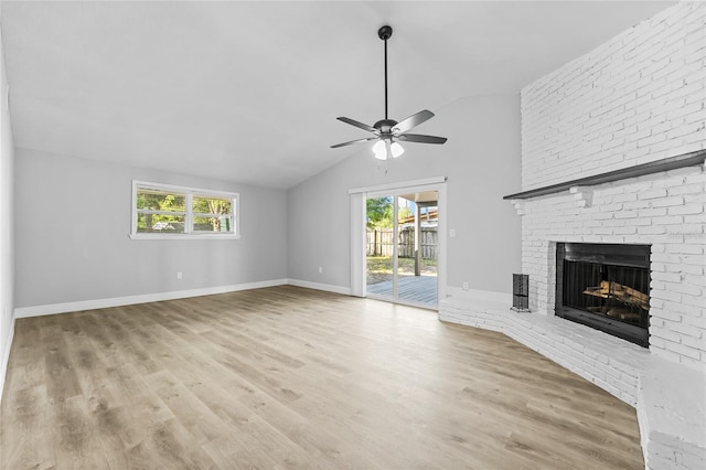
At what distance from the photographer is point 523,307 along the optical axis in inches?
152

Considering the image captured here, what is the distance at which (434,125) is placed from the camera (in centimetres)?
499

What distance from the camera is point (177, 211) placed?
19.7 ft

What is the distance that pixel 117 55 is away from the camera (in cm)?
304

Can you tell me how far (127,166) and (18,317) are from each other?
2.60 m

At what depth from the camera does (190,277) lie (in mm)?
6082

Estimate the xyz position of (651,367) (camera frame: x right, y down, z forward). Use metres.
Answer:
(2.13, 0.95, 2.30)

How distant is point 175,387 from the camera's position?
2.49m

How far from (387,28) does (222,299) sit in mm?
5005

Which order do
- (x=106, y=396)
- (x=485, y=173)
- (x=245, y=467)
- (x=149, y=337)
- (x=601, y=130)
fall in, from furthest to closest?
1. (x=485, y=173)
2. (x=149, y=337)
3. (x=601, y=130)
4. (x=106, y=396)
5. (x=245, y=467)

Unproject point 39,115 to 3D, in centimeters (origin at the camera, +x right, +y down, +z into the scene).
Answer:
(-371, -142, 380)

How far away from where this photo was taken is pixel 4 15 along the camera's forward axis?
2.49 m

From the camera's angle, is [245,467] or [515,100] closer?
[245,467]

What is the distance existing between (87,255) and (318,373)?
4.47 metres

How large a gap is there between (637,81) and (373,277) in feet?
15.3

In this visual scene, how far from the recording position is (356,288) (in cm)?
620

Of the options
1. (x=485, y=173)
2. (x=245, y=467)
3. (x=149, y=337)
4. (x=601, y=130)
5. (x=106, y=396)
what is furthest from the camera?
(x=485, y=173)

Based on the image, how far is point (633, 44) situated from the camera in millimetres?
2750

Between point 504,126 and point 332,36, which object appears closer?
point 332,36

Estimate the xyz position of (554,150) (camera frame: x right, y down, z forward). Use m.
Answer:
(2.26, -0.95, 3.60)

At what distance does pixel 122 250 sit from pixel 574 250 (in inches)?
253

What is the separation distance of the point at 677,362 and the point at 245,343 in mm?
3738

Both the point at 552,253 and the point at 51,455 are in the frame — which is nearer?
the point at 51,455
